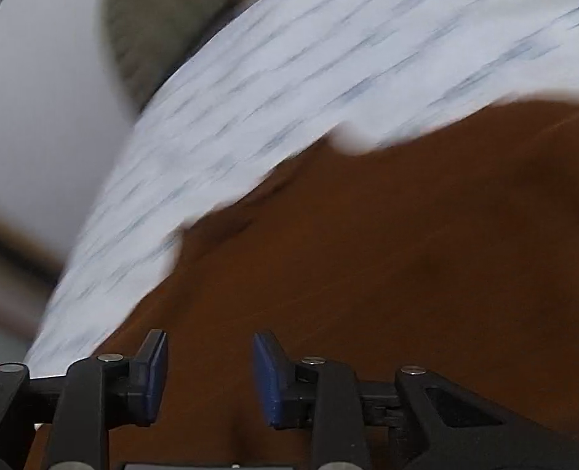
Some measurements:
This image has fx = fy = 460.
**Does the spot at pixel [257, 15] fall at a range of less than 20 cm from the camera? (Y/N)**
N.

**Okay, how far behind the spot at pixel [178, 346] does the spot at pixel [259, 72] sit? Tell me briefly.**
Something like 18.2 cm.

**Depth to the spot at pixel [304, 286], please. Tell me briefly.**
About 25.6 cm from the camera.

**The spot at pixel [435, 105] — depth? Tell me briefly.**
Close to 26.7 cm.

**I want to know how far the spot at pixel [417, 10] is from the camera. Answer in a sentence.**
The camera is 33.6 cm from the spot at pixel [417, 10].

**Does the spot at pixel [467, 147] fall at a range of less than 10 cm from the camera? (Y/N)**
N.

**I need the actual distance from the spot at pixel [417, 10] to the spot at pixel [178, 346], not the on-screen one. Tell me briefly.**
~31.9 cm

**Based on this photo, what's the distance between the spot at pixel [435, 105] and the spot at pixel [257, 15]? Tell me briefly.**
~40.6 cm

